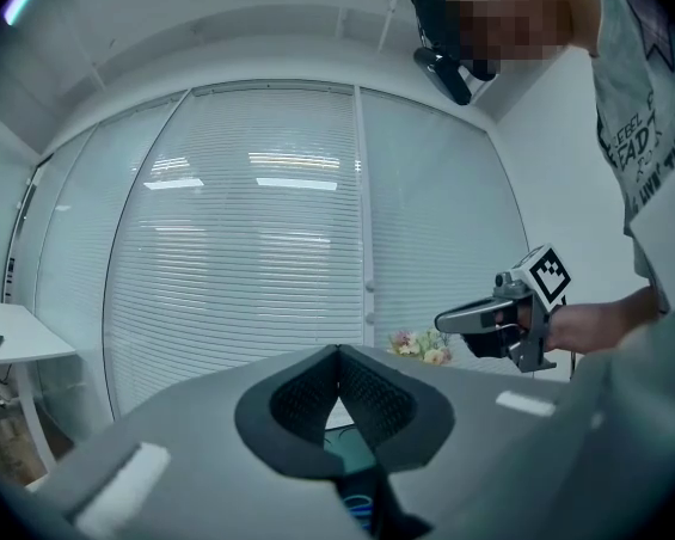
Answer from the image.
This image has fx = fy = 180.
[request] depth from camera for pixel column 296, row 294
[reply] 0.584 m
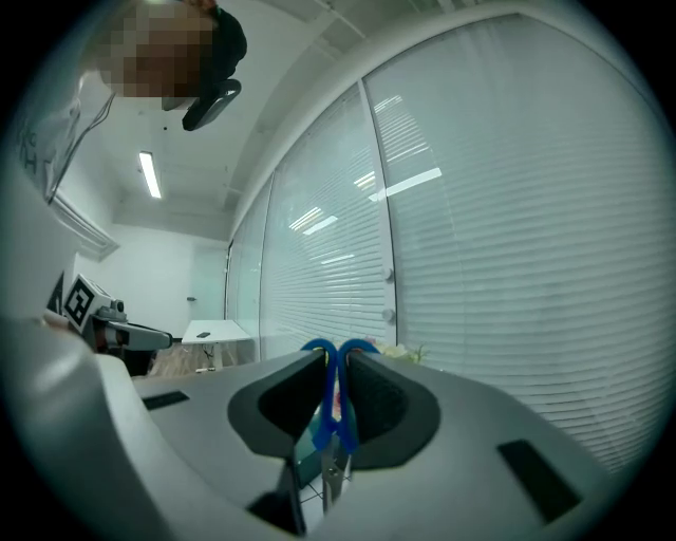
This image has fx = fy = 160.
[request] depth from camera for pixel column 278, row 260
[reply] 1.001 m
